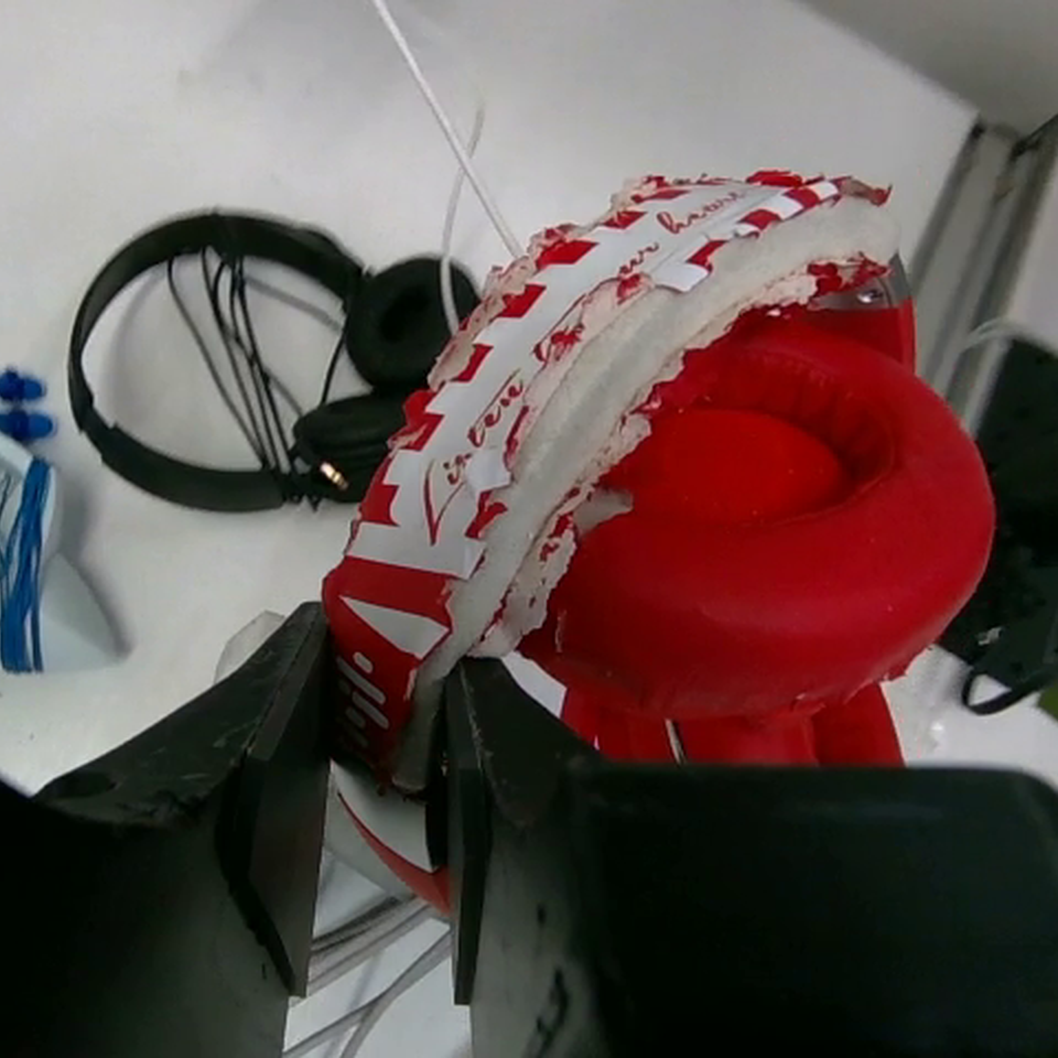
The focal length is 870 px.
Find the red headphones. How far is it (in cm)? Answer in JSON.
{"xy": [768, 523], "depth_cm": 12.6}
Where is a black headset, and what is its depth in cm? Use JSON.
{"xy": [395, 336], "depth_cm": 39.5}
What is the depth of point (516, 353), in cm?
11.7
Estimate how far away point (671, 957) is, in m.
0.030
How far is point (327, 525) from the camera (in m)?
0.410
